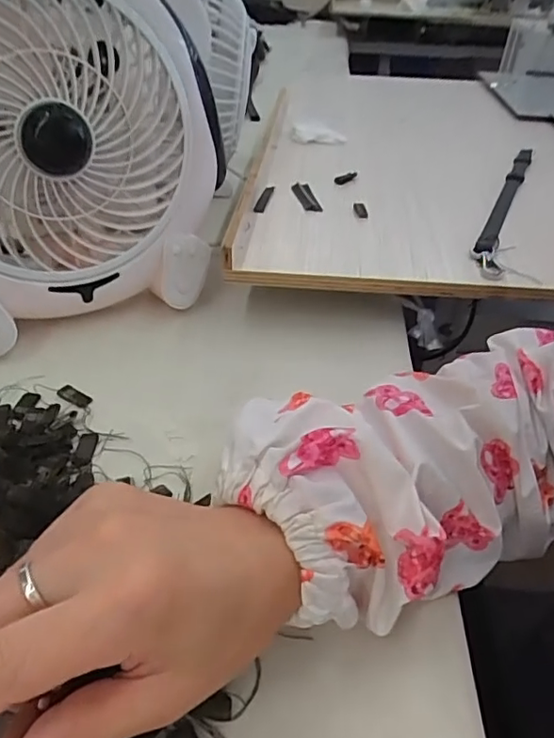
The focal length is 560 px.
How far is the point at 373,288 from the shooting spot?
1.368 feet

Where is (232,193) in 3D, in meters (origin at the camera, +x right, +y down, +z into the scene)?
(-0.054, -0.211, 0.671)

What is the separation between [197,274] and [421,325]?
0.623ft

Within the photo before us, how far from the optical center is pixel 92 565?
0.162 metres

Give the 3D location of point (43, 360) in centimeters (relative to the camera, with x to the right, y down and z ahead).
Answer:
(-16.3, -0.6, 39.1)

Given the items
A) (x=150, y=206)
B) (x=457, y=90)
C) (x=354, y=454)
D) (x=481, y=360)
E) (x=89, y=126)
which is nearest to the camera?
(x=354, y=454)

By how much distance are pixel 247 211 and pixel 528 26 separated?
41.29 inches

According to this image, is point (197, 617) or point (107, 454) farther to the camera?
point (107, 454)

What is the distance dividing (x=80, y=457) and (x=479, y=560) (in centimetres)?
22.2

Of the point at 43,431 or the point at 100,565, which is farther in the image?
the point at 43,431

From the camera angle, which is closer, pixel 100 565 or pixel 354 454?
pixel 100 565

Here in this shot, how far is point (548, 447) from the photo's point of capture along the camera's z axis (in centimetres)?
28.7

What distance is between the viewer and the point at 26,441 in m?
0.319

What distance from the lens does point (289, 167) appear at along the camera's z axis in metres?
0.707

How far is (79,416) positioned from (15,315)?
0.113 meters

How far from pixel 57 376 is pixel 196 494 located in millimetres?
144

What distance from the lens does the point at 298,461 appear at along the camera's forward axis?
215 mm

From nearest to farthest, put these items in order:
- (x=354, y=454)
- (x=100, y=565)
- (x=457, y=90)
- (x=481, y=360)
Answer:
(x=100, y=565)
(x=354, y=454)
(x=481, y=360)
(x=457, y=90)

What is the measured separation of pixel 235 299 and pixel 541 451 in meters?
0.270

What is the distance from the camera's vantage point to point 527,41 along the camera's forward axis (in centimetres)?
118.5

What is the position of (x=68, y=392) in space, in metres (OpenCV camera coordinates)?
(-0.138, 0.015, 0.369)

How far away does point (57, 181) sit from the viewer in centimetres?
35.9

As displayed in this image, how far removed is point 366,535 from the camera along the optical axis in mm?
203
